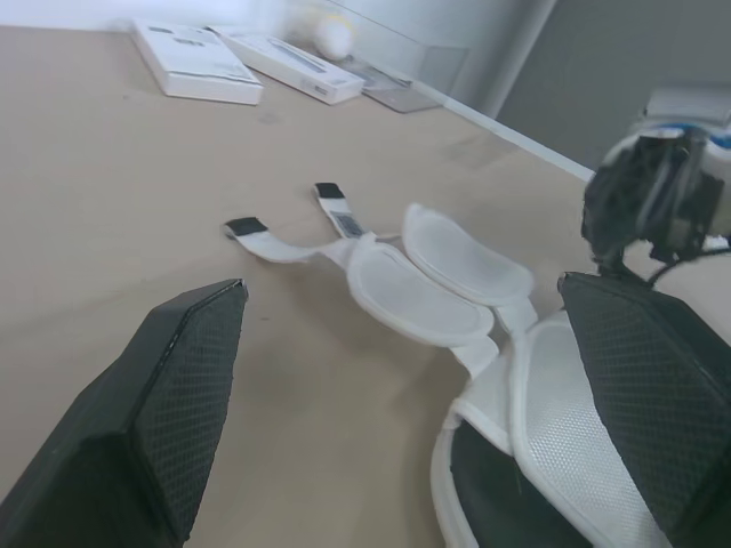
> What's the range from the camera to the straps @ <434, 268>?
24.6 cm.
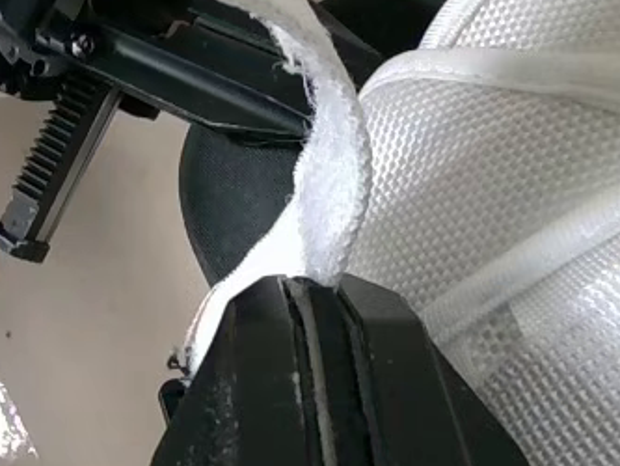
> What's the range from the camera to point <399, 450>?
6.2 cm.
